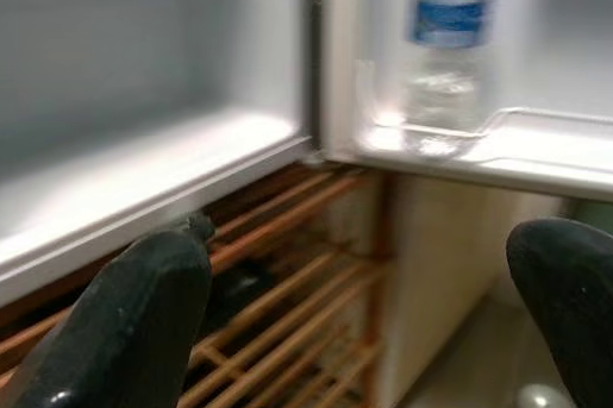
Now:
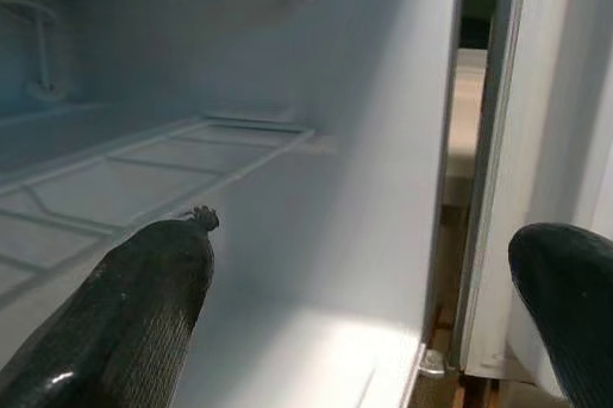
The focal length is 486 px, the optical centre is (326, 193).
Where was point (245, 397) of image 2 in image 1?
[154, 142]
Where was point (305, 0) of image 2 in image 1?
out of view
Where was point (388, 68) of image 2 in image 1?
out of view
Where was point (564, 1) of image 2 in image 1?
out of view
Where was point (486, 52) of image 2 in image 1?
out of view
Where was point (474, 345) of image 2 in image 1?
[328, 133]
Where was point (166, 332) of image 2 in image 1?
on the gripper
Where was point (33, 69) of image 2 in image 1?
out of view
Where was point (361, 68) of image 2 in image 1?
out of view
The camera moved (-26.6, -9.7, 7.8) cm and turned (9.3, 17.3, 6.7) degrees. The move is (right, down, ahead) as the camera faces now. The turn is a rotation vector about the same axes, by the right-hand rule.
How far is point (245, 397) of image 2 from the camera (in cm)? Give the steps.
Same point in image 1: (154, 142)
Lens distortion: small
Corrected for the turn = (154, 142) rotated by (-9.3, -17.3, -6.7) degrees = (-38, 253)
Disparity in x = -38 - 245 = -283 px
Pixels from centre = -38 - 326 = -364 px
Depth = (focal length · move right - pixels from centre · move ahead) / disparity = (486 · (-26.6) - (-364) · 7.8) / (-283) = (-12927.6 - (-2839.2)) / (-283) = -10088.4 / (-283) = 35.6 cm
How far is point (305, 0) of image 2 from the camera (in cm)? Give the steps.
Same point in image 1: out of view, so can't triangulate
Estimated depth ≈ 35.3 cm
